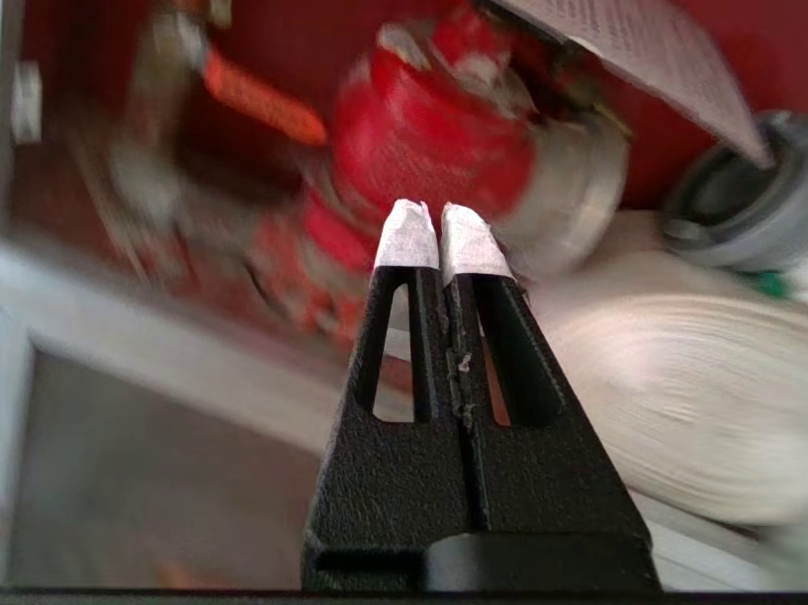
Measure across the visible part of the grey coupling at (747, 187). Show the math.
Actual span ≈ 8.8 cm
Edges: (718, 146), (798, 259)
Span in the image = √((798 − 718)² + (259 − 146)²) = 138 px
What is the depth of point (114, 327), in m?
0.414
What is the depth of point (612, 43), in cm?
27.4
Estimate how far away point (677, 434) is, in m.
0.456
